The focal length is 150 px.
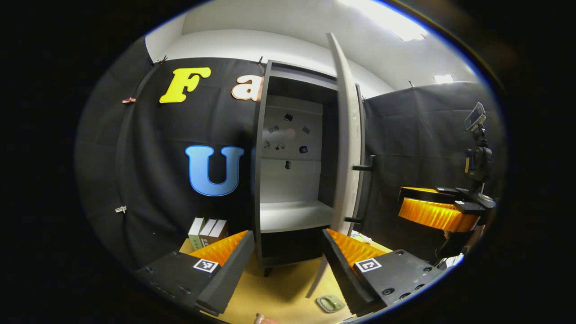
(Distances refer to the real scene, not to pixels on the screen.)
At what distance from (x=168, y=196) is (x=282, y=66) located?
0.919m

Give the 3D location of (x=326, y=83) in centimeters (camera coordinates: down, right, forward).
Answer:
(-39.3, 16.3, 48.2)

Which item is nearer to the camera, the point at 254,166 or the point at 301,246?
the point at 254,166

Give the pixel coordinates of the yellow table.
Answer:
(279, 288)

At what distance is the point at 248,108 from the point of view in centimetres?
77.5

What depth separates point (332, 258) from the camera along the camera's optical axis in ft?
0.307

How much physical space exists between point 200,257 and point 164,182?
0.806 m

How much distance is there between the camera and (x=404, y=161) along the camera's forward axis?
83.5 centimetres

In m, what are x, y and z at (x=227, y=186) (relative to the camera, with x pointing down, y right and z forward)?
(0.119, -0.338, 0.768)

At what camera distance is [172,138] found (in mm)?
604

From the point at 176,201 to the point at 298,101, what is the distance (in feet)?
3.129

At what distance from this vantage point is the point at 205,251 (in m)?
0.086

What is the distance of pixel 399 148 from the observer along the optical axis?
0.878 m

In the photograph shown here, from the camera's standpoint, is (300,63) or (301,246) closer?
(301,246)

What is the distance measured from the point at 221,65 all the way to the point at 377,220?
71.96 inches

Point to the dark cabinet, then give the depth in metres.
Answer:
(259, 148), 0.384 metres

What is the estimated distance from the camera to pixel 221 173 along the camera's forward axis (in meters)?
0.749

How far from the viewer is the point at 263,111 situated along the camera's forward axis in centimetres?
38.0

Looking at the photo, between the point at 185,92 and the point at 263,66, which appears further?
the point at 263,66
